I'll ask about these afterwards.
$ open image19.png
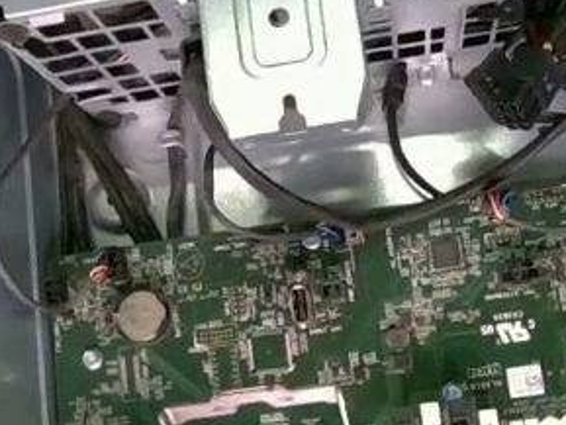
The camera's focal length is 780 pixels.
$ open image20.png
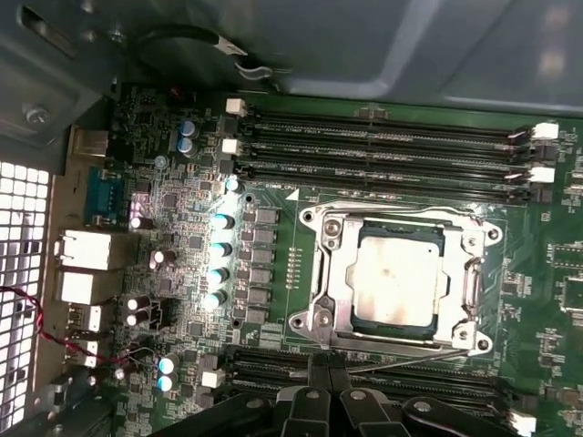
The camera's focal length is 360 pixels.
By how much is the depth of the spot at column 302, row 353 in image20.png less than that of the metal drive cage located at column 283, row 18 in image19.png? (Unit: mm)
59 millimeters
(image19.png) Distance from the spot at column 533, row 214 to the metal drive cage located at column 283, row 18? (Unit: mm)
roughly 127 millimeters
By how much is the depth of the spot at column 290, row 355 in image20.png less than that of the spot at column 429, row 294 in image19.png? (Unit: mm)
113 millimeters
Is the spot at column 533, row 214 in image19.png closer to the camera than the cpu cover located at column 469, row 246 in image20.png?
no
